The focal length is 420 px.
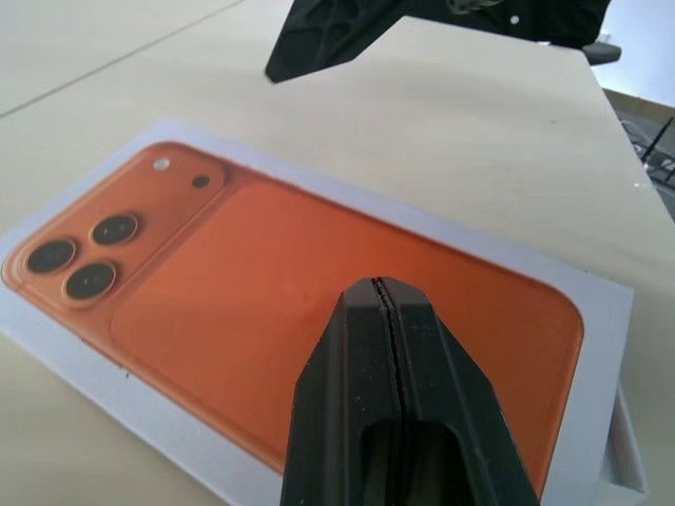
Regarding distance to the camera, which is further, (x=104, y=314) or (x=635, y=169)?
(x=635, y=169)

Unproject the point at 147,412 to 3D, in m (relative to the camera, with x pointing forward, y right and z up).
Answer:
(0.100, -0.046, -0.038)

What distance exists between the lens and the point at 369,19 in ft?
0.455

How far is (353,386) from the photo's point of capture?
6.1cm

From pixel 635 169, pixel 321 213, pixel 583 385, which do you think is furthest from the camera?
pixel 635 169

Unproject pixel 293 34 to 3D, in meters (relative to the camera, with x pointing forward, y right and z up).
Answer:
(0.145, -0.016, 0.078)

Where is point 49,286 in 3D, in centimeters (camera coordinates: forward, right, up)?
(12.6, -8.9, -1.0)

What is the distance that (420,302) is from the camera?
0.253ft

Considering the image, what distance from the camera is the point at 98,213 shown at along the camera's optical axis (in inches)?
5.81

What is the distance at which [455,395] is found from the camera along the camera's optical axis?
6.1cm

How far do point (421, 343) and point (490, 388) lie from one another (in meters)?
0.012

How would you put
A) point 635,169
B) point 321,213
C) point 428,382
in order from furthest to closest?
1. point 635,169
2. point 321,213
3. point 428,382

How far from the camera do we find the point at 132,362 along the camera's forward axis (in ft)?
0.357

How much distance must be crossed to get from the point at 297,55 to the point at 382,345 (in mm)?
119

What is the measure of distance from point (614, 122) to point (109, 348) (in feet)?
1.304

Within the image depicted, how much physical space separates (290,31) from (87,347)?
121 mm

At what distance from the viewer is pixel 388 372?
6.3 cm

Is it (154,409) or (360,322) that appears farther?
(154,409)

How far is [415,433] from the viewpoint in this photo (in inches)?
2.28

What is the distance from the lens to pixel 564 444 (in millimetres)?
91

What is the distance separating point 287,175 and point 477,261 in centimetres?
7.7
